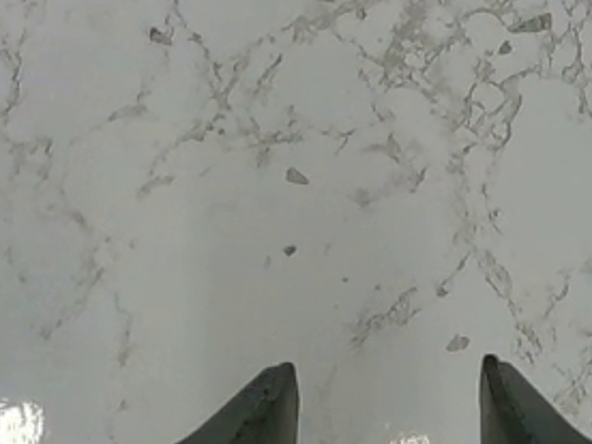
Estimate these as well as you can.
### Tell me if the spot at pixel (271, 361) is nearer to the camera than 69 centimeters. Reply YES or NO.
YES

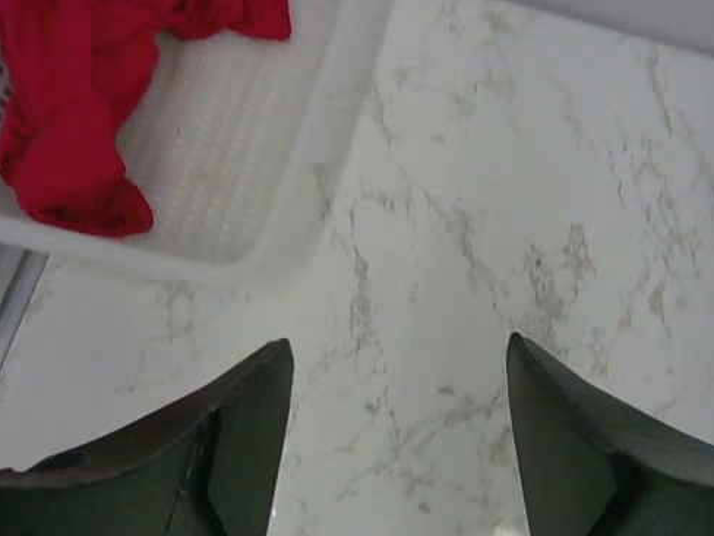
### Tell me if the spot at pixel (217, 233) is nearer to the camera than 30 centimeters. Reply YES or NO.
NO

